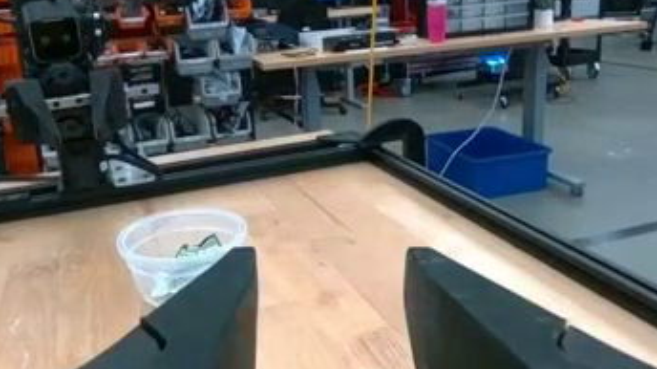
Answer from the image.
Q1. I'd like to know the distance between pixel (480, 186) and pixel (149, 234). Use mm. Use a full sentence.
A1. Pixel (149, 234) lies at a distance from pixel (480, 186) of about 2538 millimeters.

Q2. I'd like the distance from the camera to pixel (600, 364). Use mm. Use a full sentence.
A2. The camera sees pixel (600, 364) at a depth of 68 millimeters.

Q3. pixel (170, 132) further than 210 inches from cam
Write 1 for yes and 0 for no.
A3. 0

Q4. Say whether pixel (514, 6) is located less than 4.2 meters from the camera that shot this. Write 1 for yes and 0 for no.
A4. 1

